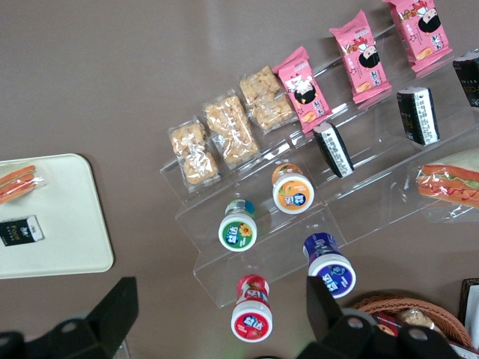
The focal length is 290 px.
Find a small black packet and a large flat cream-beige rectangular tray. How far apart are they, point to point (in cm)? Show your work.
Small black packet: pixel (19, 229), depth ~ 59.3 cm
Large flat cream-beige rectangular tray: pixel (63, 218), depth ~ 61.2 cm
Difference across the image ~ 8.5 cm
Depth difference = 61.2 - 59.3 = 1.9 cm
Straight-line distance = sqrt(difference across the image**2 + depth difference**2) = sqrt(8.5**2 + 1.9**2) = 8.7 cm
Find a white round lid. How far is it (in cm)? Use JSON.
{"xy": [237, 228], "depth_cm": 41.4}
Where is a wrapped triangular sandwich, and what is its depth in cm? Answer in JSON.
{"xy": [16, 182], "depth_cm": 55.4}
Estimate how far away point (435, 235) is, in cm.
57.3
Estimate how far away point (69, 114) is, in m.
0.554
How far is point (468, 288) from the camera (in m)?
0.587
